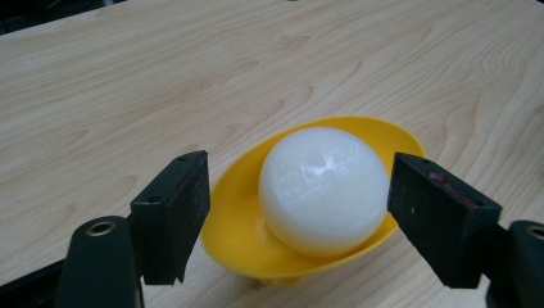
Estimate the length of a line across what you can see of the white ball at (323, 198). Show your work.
Physical size: about 6.5 cm
Edges: (323, 127), (323, 256)
Apparent size = 256 - 127 = 129 px
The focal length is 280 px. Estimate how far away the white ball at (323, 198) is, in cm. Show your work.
Distance from the camera = focal length * physical size / apparent size = 280 * 6.5 / 129 = 14.1 cm
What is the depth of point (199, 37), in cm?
29.5
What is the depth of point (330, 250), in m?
0.127
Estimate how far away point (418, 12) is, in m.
0.334
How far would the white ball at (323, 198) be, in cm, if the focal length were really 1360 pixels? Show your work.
Distance from the camera = focal length * physical size / apparent size = 1360 * 6.5 / 129 = 68.5 cm
